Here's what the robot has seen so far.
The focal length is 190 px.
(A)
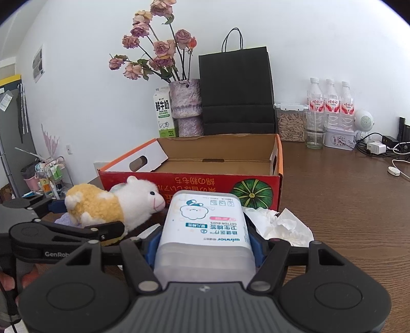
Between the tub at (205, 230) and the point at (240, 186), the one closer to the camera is the tub at (205, 230).
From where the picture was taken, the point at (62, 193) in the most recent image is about 59.5 in away.
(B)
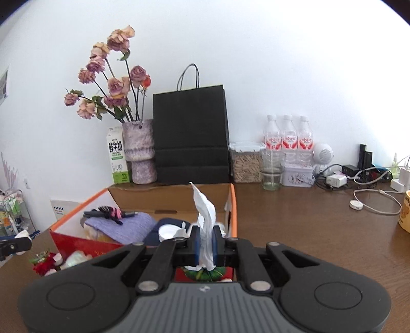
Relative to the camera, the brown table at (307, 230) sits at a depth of 13.4 in.
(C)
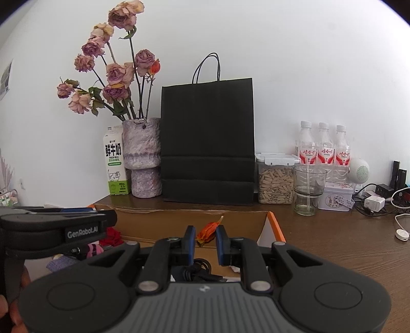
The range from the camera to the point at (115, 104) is 19.6 in.
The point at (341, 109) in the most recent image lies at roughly 17.9 in from the camera.
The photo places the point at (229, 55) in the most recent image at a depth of 19.3 in.
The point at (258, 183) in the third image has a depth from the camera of 19.4 in.
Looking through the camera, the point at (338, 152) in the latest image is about 18.1 in away.
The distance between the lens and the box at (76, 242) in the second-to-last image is 9.7 in.
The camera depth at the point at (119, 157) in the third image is 22.6 in.
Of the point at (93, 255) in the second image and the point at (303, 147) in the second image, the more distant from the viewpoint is the point at (303, 147) in the second image.
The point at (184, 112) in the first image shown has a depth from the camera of 26.9 in.
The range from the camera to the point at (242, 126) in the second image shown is 26.5 in.
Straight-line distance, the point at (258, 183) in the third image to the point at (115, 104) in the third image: 18.8 in.
